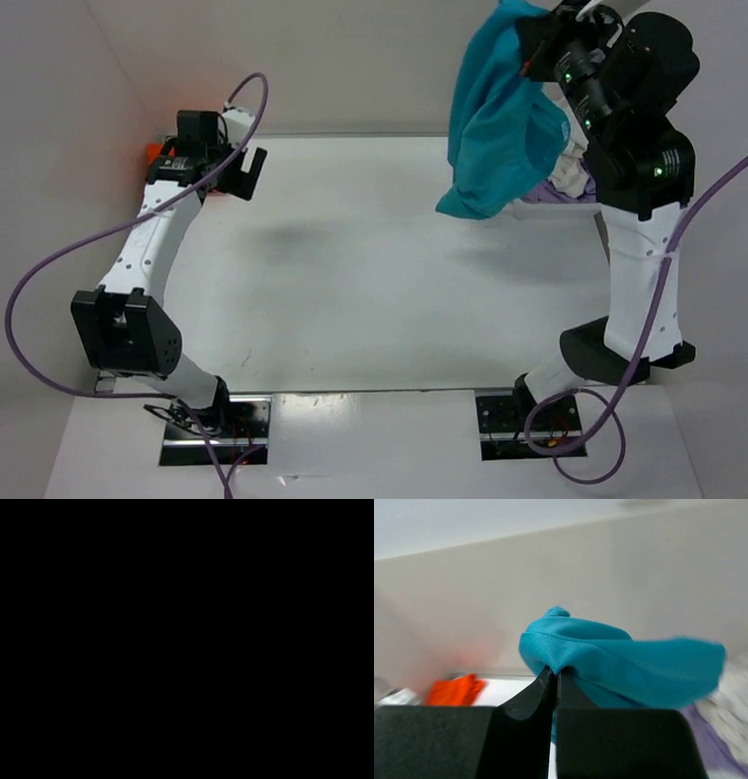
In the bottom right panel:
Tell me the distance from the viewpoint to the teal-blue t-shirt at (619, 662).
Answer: 6.2 in
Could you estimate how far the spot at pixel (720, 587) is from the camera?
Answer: 19.6 in
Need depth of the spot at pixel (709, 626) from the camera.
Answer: 22.8 in
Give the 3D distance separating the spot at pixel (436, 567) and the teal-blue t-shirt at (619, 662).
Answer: 26.4 in
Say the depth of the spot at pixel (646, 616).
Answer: 23.6 in
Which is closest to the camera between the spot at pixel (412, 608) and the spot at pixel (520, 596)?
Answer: The spot at pixel (520, 596)
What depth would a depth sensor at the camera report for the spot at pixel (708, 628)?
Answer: 23.0 in
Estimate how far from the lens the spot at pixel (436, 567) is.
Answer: 25.4 in
